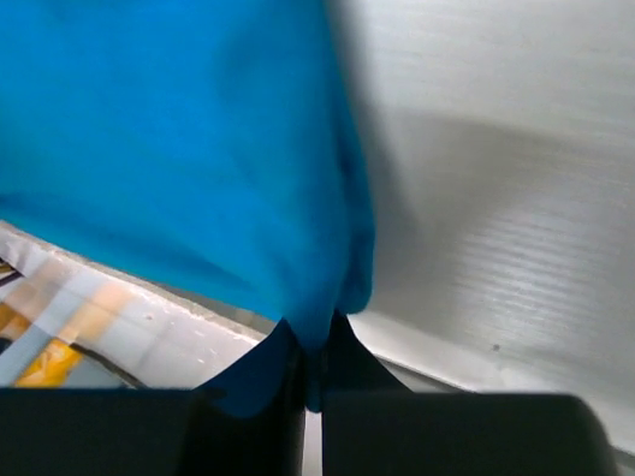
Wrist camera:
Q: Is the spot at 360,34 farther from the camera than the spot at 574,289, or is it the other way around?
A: Looks like the spot at 574,289.
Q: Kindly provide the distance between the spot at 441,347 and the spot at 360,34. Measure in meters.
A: 0.105 meters or so.
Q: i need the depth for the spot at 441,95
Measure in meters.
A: Around 0.076 meters.
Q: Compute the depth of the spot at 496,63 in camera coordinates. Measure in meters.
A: The depth is 0.067 meters.
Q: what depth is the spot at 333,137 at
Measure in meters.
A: 0.094 meters, roughly.
